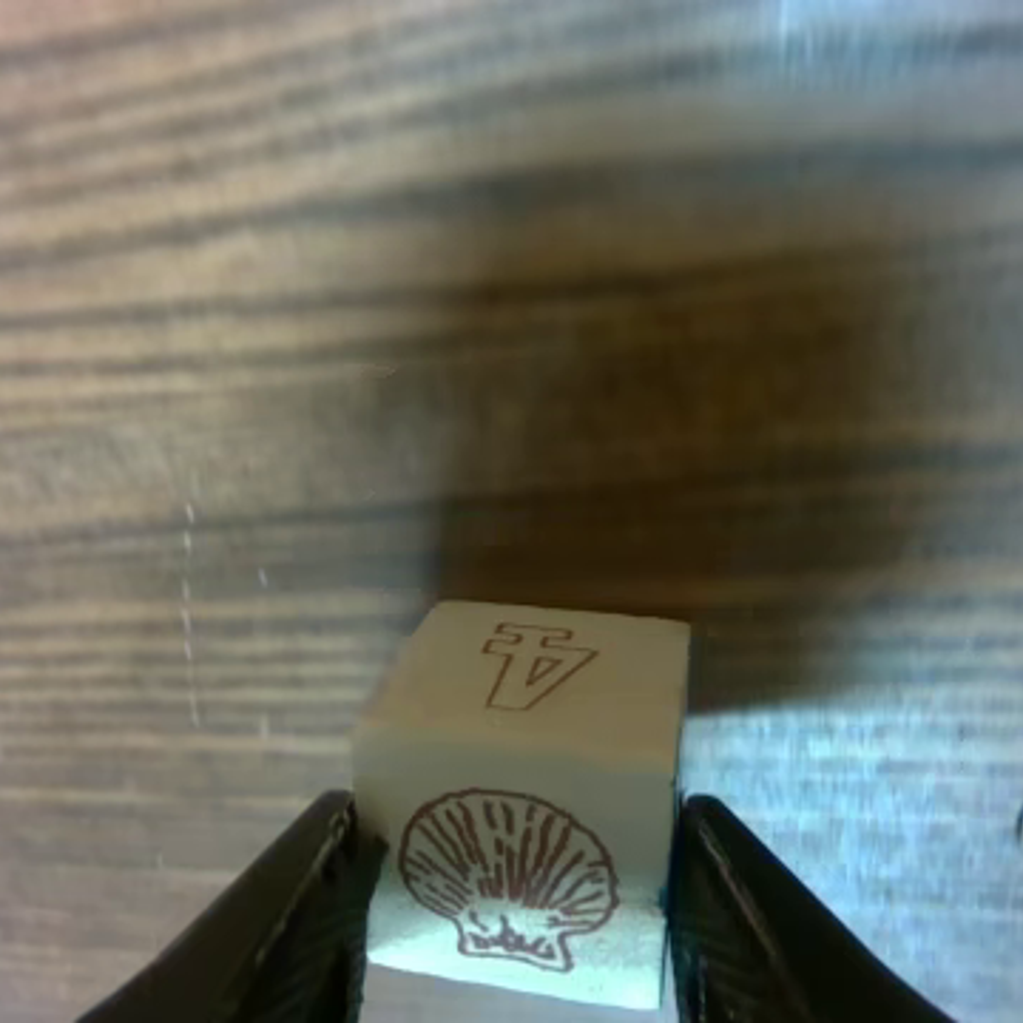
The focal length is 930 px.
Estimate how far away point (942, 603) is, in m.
0.10
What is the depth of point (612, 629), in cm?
10.5
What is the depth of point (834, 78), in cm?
8.7
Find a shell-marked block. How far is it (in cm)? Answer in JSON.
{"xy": [521, 723], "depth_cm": 8.7}
